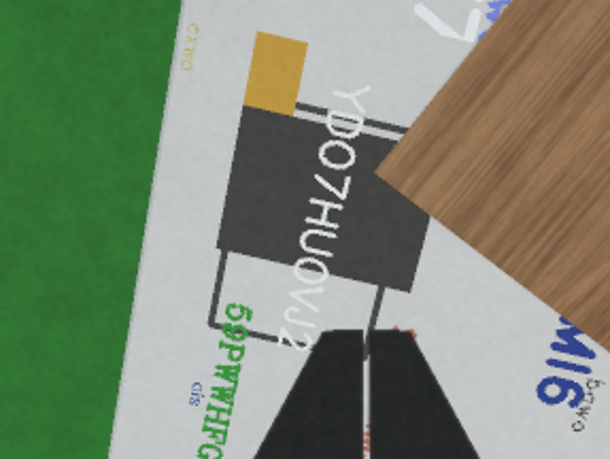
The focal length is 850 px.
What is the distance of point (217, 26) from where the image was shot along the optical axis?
1.100 feet

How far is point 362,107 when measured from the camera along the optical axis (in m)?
0.34

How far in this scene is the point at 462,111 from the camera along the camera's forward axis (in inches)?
13.16

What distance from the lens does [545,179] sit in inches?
13.34
